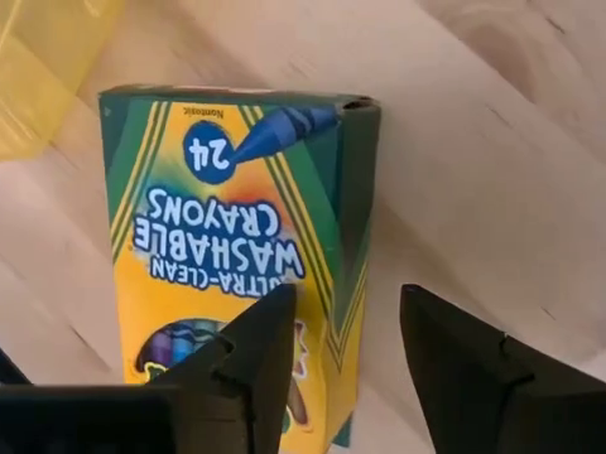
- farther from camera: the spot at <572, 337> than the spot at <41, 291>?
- No
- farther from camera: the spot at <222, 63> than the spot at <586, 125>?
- Yes
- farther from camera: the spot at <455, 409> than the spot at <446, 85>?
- No
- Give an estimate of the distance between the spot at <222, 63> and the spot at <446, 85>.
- Approximately 6.9 cm
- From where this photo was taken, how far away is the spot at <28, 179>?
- Approximately 17.9 cm
